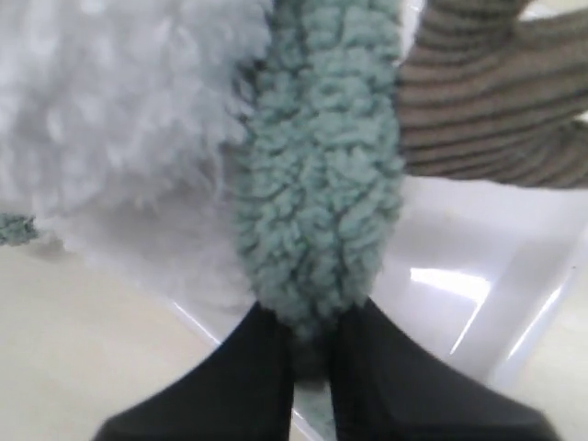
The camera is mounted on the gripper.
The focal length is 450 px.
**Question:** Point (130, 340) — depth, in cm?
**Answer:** Approximately 21.5 centimeters

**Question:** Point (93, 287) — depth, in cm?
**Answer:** Approximately 22.9 centimeters

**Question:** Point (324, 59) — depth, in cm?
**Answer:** Approximately 8.1 centimeters

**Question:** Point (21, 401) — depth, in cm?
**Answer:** Approximately 22.0 centimeters

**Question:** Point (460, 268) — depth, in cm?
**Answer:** Approximately 18.9 centimeters

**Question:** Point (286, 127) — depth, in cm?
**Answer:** Approximately 8.4 centimeters

